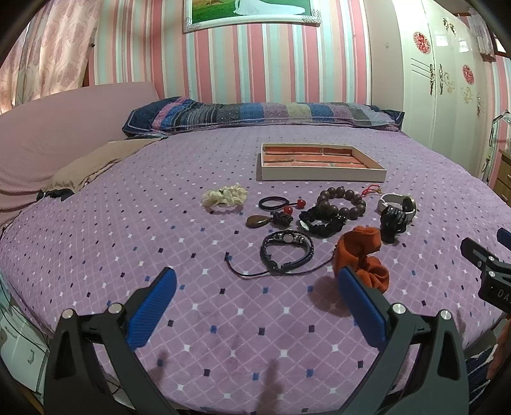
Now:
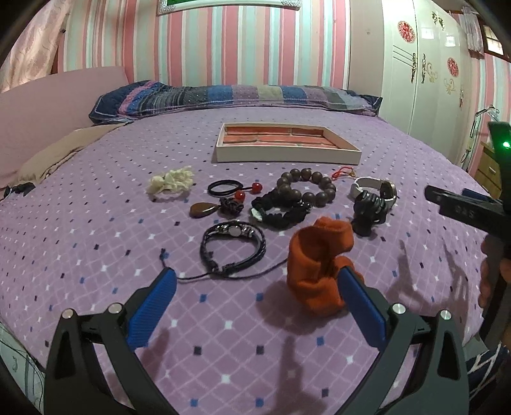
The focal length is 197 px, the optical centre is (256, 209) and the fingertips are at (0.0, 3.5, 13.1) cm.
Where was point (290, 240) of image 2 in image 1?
[338, 241]
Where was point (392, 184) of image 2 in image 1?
[412, 199]
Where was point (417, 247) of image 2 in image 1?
[432, 252]
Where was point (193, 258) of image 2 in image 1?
[254, 259]
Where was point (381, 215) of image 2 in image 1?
[402, 225]
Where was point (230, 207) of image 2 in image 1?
[282, 219]
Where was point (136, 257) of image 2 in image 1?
[202, 259]
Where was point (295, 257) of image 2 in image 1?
[341, 253]
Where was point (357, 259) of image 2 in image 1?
[383, 260]
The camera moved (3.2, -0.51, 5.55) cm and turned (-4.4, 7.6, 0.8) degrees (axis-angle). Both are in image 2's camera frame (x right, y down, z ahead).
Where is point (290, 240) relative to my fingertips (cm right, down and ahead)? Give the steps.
Match in image 1: (338, 241)
Lens distortion: too large to triangulate
Depth ≈ 13.6 cm
Right of the camera ≈ 2.5 cm
Down from the camera ≈ 2.2 cm
Offset = (right, down, depth) - fingertips = (2.5, 2.2, 13.6) - (0.0, 3.5, 13.1) = (2.5, -1.3, 0.5) cm
Between the fingers? maybe
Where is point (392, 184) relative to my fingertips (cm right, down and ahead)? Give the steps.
Match in image 1: (412, 199)
Lens distortion: too large to triangulate
Depth ≈ 25.9 cm
Right of the camera ≈ 21.8 cm
Down from the camera ≈ -4.1 cm
Offset = (right, down, depth) - fingertips = (21.8, -4.1, 25.9) - (0.0, 3.5, 13.1) = (21.8, -7.6, 12.8) cm
Between the fingers? no
